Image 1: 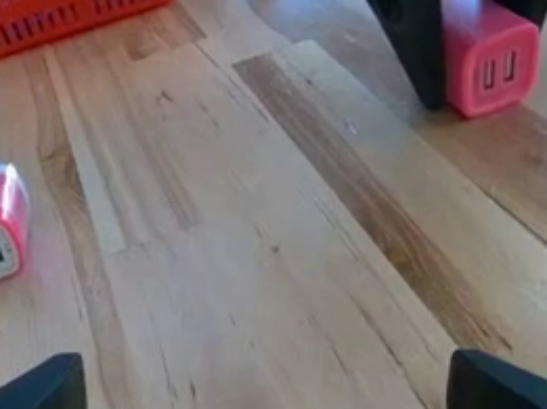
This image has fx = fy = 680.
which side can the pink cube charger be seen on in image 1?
Right
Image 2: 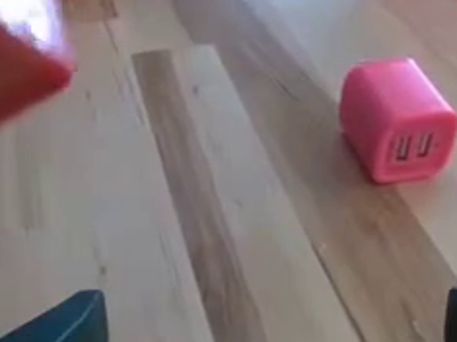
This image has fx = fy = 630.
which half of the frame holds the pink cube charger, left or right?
Right
